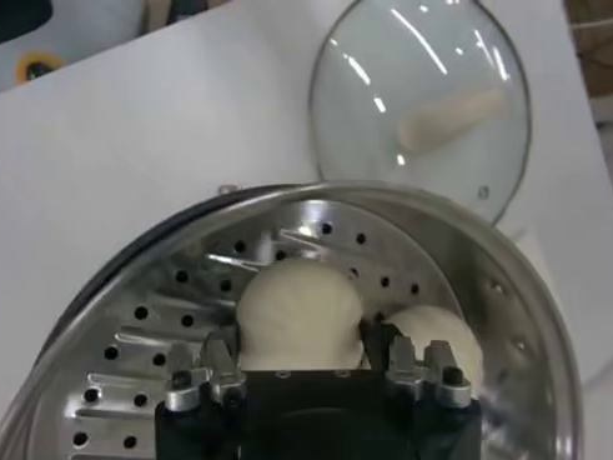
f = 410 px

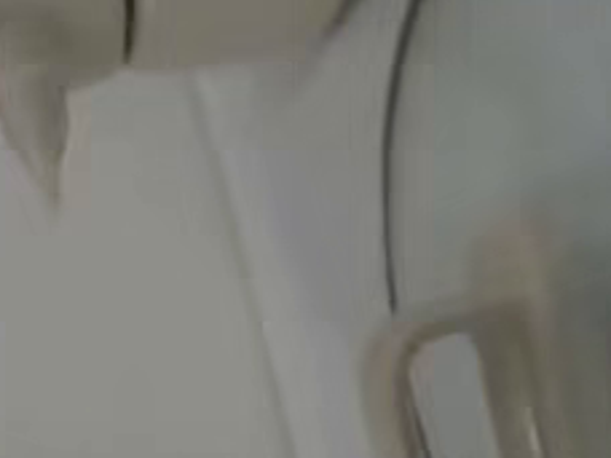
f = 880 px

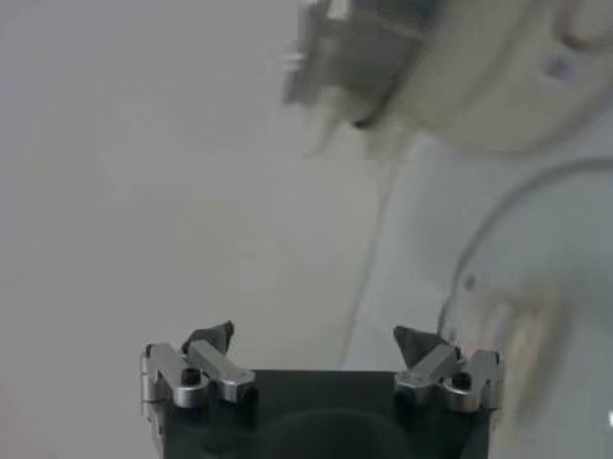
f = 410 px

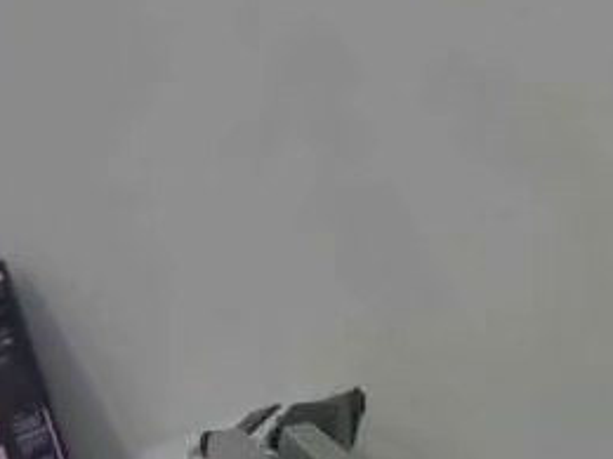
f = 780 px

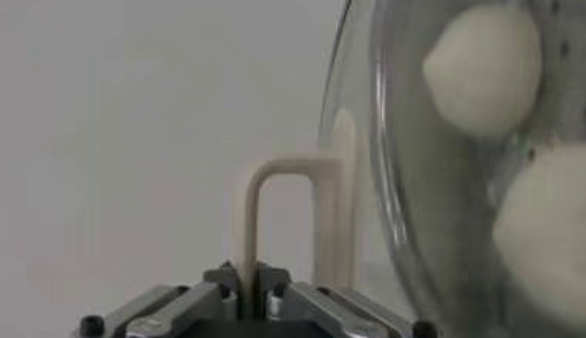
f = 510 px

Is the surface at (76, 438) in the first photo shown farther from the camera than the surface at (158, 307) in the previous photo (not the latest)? No.
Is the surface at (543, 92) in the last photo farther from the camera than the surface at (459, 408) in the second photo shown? No.
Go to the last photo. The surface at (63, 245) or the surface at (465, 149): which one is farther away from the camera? The surface at (63, 245).
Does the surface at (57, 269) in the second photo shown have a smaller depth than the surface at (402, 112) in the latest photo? No.
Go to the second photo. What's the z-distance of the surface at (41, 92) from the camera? 0.271 metres.
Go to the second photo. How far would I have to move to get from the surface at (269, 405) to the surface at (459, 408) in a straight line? 0.281 metres.
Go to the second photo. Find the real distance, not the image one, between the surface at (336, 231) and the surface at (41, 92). 0.193 metres.
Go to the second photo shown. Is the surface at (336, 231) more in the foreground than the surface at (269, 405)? Yes.
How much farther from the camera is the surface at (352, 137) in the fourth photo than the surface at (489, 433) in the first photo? 0.415 metres.
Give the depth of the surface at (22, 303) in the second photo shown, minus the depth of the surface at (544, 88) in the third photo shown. 0.286 metres.
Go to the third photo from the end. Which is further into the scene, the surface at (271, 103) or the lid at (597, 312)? The surface at (271, 103).
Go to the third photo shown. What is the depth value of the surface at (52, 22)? 0.575 metres.
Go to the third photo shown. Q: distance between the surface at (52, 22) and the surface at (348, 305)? 0.620 metres.
